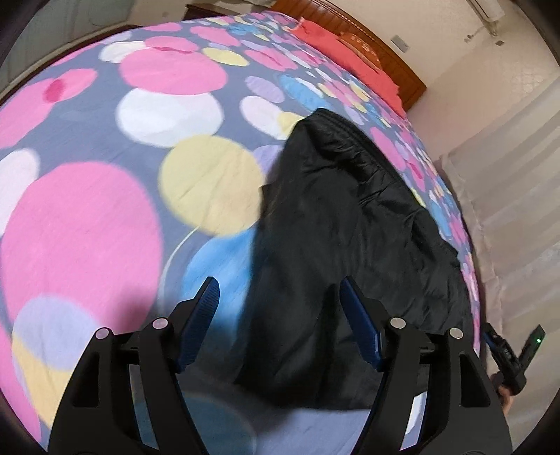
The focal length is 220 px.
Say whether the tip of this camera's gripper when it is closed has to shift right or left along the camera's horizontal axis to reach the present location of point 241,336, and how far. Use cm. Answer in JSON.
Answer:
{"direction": "left", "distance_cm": 2.8}

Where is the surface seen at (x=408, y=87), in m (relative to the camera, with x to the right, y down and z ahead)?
(1.076, -1.175, 1.299)

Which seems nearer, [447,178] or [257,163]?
[257,163]

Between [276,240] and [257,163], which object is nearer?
[276,240]

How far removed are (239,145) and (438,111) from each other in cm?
172.0

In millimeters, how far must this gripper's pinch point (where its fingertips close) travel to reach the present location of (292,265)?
13

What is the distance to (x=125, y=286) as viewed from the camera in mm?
109

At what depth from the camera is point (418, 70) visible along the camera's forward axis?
3.904ft

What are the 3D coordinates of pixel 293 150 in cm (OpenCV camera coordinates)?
(1.1, -7.1, 19.1)

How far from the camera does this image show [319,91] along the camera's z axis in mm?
464

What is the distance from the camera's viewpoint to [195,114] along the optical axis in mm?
199

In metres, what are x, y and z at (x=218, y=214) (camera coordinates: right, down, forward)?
(-0.051, -0.010, 0.172)

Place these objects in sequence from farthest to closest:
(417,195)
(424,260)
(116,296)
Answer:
(417,195)
(424,260)
(116,296)

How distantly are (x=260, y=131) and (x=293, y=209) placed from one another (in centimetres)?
14.1

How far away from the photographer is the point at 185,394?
9.8cm

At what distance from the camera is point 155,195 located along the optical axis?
145mm

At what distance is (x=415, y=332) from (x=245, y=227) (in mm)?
149

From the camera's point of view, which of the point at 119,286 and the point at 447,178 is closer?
the point at 119,286

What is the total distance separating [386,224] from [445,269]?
10.4 centimetres

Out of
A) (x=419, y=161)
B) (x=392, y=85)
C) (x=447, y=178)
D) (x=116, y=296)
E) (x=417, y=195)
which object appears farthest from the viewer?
(x=392, y=85)

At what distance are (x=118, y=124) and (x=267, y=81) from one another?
28.3cm

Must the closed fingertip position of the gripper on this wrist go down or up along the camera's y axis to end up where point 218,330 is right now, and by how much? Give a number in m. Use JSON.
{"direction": "down", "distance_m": 0.036}

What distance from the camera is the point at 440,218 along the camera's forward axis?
58.2 centimetres

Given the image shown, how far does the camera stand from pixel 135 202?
13.3cm

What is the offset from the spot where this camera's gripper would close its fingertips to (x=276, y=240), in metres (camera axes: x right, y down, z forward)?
(-0.003, -0.026, 0.009)

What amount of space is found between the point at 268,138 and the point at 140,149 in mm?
149

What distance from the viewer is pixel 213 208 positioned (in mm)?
171
